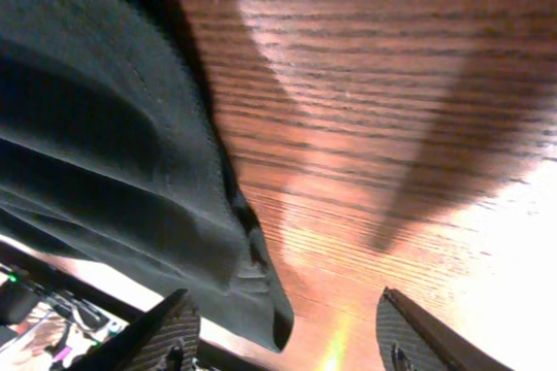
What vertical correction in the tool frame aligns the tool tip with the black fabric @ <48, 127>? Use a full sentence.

In the wrist camera image, the vertical offset of the black fabric @ <48, 127> from the gripper's pointing line is 4.6 centimetres up.

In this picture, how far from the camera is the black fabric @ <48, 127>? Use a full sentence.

The distance between the lens and the black fabric @ <48, 127> is 9.7 centimetres.

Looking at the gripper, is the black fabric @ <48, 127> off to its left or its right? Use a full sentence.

From the hand's current position, the black fabric @ <48, 127> is to the left.

